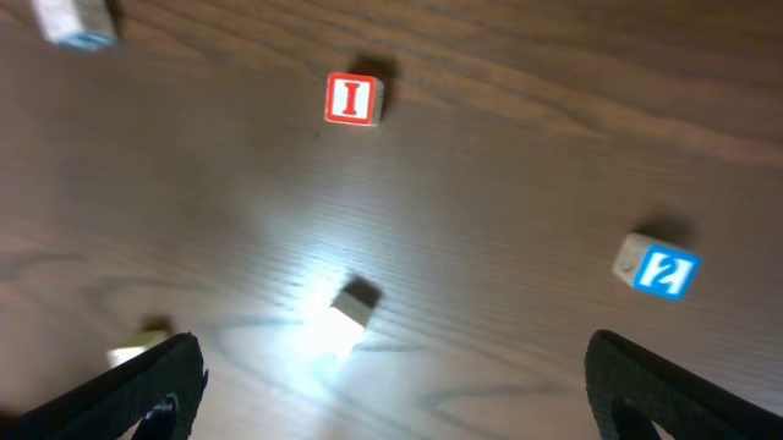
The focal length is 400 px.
Question: From fingertips to the white block at x=77, y=26, what's the distance? No need to be exact.
Answer: 13 in

